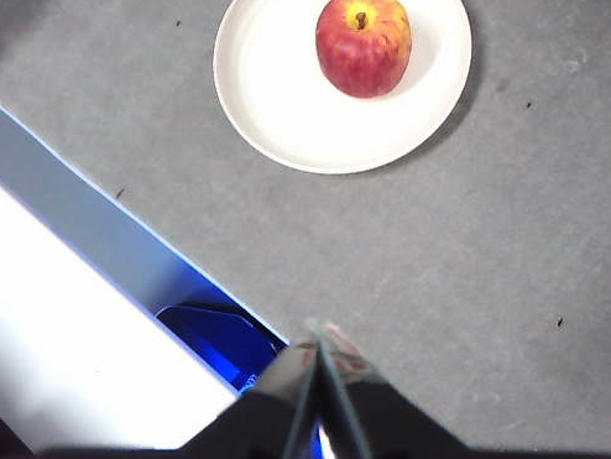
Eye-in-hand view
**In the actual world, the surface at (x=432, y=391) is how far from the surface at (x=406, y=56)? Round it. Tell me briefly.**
~0.24 meters

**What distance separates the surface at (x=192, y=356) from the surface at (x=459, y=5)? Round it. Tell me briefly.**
My estimate is 0.34 meters.

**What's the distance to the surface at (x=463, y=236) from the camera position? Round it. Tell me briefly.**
Maybe 0.41 meters.

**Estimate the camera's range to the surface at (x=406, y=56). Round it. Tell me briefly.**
The camera is 0.40 meters from the surface at (x=406, y=56).

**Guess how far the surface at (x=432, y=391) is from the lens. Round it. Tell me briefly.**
Approximately 0.38 meters.

